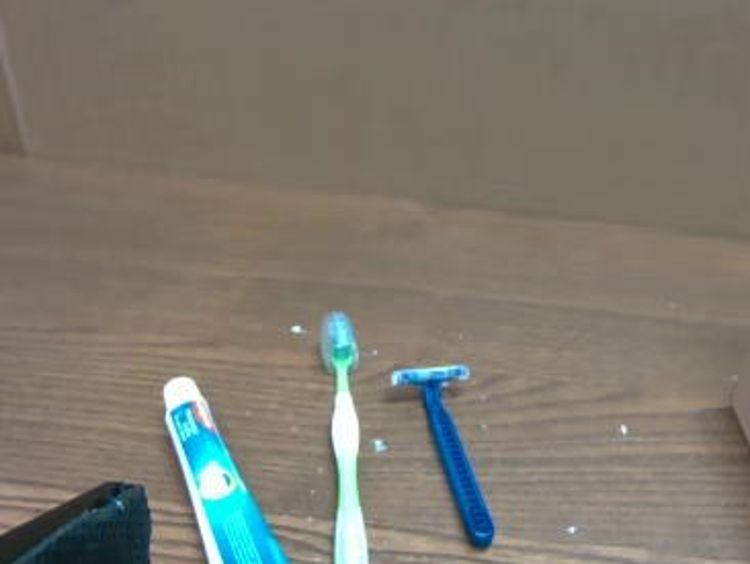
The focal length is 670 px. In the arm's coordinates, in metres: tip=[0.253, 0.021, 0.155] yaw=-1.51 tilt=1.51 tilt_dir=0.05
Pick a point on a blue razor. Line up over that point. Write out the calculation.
Blue razor: at (429, 378)
Going straight down, the gripper lands: below the picture
Error right in the picture ≈ 0.001 m
Error up in the picture ≈ 0.231 m
Picture right, in the arm's axes = (cos(yaw), sin(yaw)) = (cos(-1.51), sin(-1.51)) = (0.061, -0.998)
Picture up, in the arm's axes = (-sin(yaw), cos(yaw)) = (0.998, 0.061)
Move = error right × picture right + error up × picture up = 0.001 × (0.061, -0.998) + 0.231 × (0.998, 0.061) = (0.231, 0.013) m
New position = tip + move = (0.253, 0.021) + (0.231, 0.013) = (0.484, 0.034) m
Length of the move = √(0.231² + 0.013²) = 0.231 m
Lined up to begin with (within 0.02 m)? 0.231 ≥ 0.02, so no
